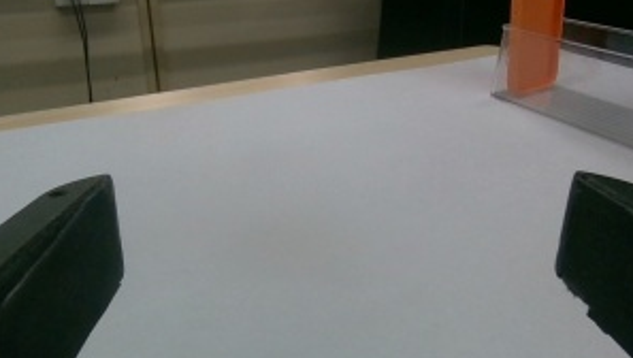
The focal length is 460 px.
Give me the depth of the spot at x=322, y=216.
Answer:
roughly 290 mm
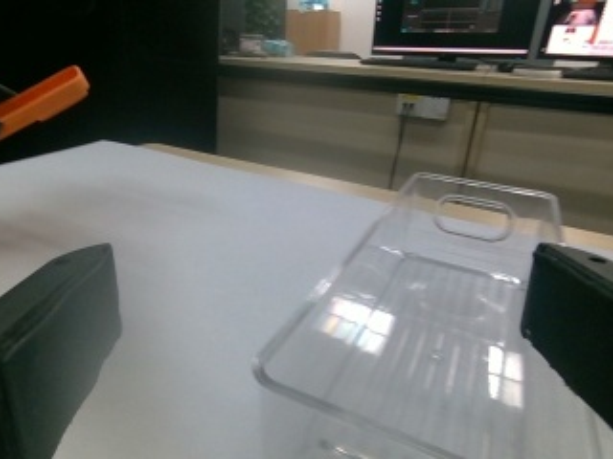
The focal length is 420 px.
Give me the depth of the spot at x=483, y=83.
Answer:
roughly 1046 mm
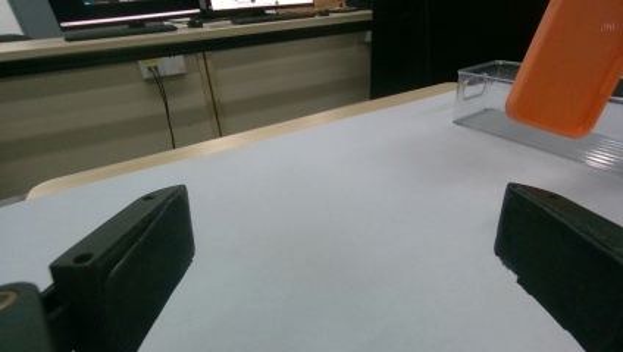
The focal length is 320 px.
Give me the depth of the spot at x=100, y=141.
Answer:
roughly 1284 mm
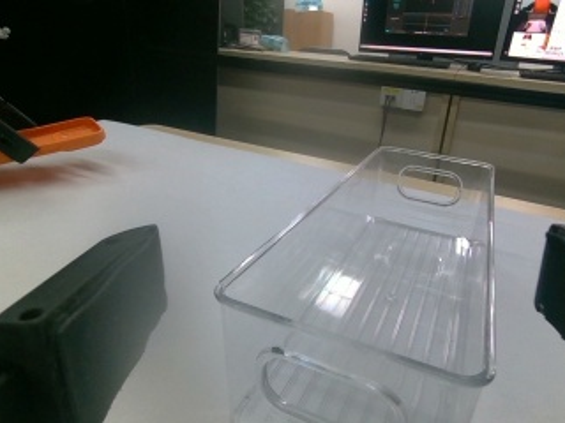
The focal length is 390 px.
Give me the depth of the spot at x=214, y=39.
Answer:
roughly 1370 mm
